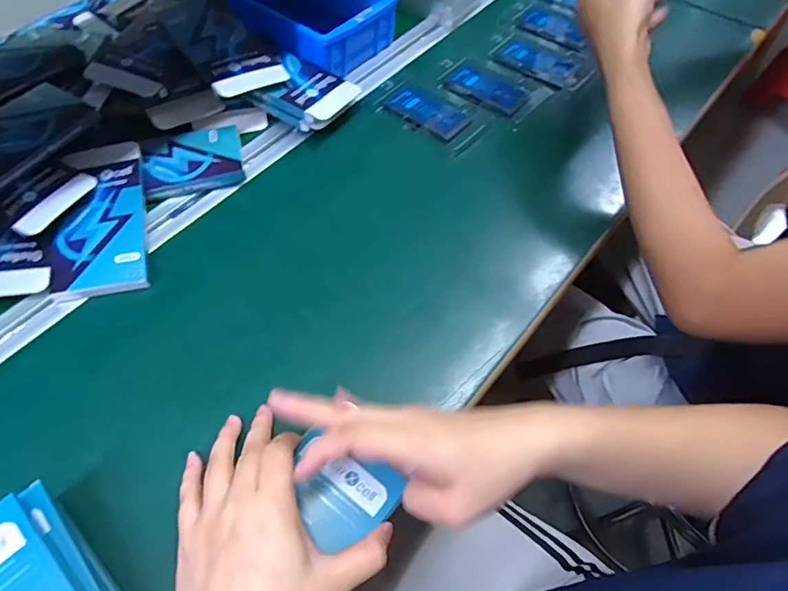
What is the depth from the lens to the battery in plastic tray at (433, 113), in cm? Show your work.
Edge pixels: (393, 89), (475, 139)
Actual size across the line of sight ≈ 10.1 cm
Apparent size = √((475 - 393)² + (139 - 89)²) = 96 px
Focal length ≈ 510 px
Distance from the camera = focal length × actual size / apparent size = 510 × 10.1 / 96 = 53.7 cm
